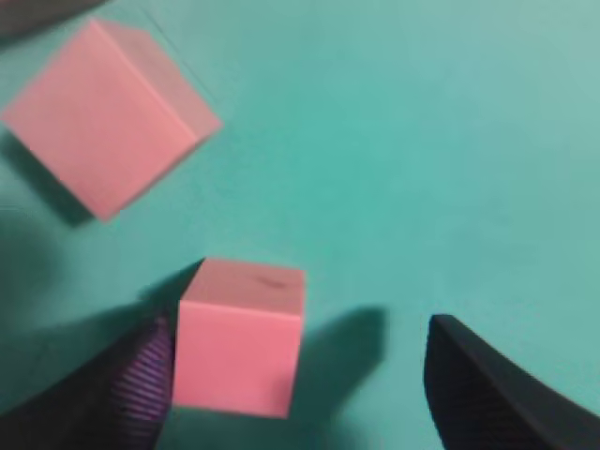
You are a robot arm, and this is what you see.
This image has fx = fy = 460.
At what distance from the camera does the surface at [311, 175] appear? Reply in plain English.
About 12.7 cm.
What's the distance to the surface at [162, 114] from the camera position? Reply in plain English.
Maybe 9.3 cm.
am i right that the surface at [32, 95] is further from camera than the surface at [289, 131]
Yes or no?
no
what's the real distance the surface at [68, 61] to the surface at [162, 114]
Reply in plain English.
roughly 2.0 cm
Looking at this photo, is the surface at [529, 344] farther from the camera than the surface at [68, 61]? Yes or no?
yes
If you stretched a string from the surface at [334, 303] straight to the surface at [289, 131], how long would it be? Reply in plain English.
5.4 cm or so.
please estimate depth for the surface at [334, 303]
Reply in plain English.
About 14.0 cm from the camera.
